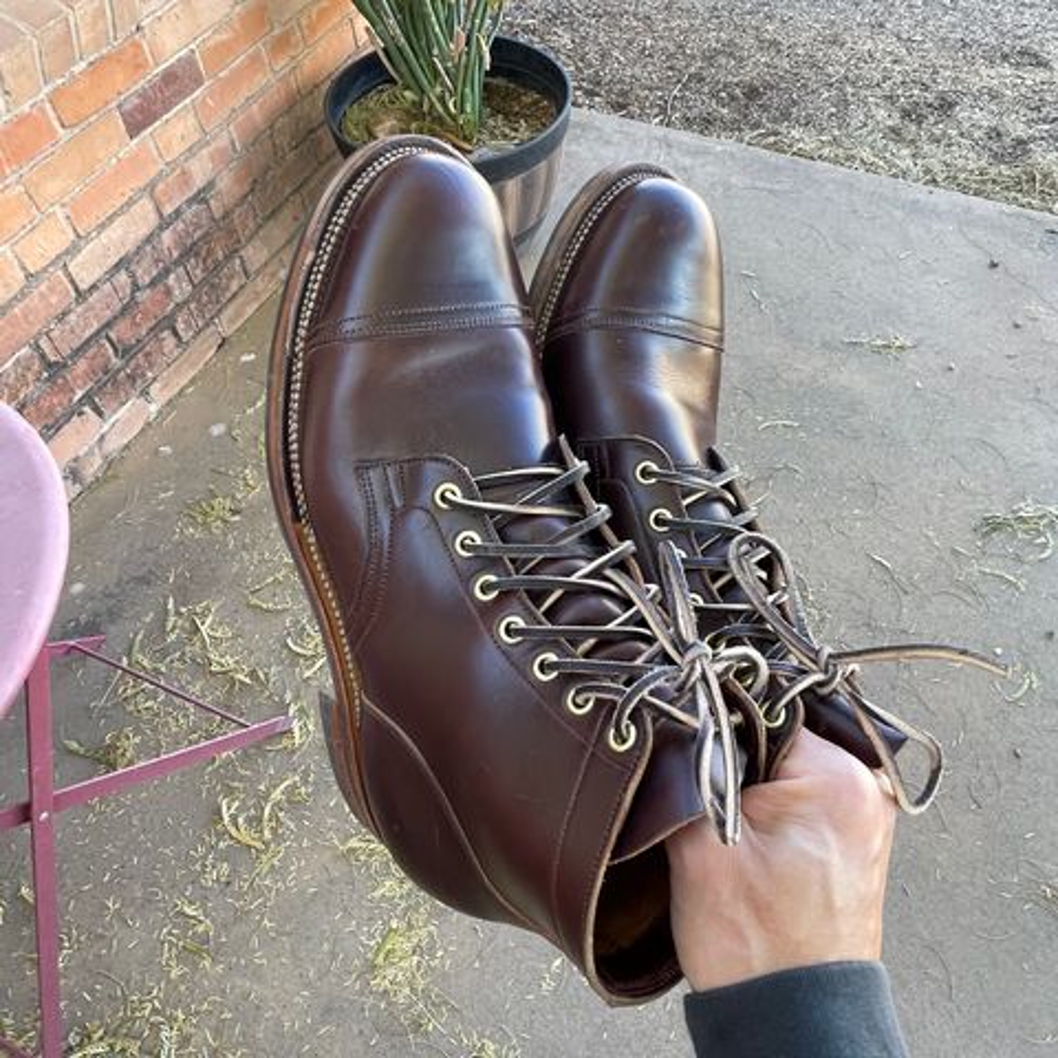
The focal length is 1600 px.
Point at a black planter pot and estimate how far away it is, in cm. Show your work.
Position in the image: (503, 166)
Endpoints: (336, 76), (560, 155)
Size in the image = sqrt((560 - 336)**2 + (155 - 76)**2) = 238 px
Actual size ~ 36.5 cm
Depth = focal length * actual size / size in the image = 1600 * 36.5 / 238 = 245.4 cm
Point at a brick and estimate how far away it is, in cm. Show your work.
Position in the image: (76, 159)
Endpoints: (31, 195), (120, 122)
Size in the image = sqrt((120 - 31)**2 + (195 - 122)**2) = 115 px
Actual size ~ 14.9 cm
Depth = focal length * actual size / size in the image = 1600 * 14.9 / 115 = 207.3 cm
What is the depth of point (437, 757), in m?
1.65
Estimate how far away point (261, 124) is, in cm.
243.3
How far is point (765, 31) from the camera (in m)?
3.19
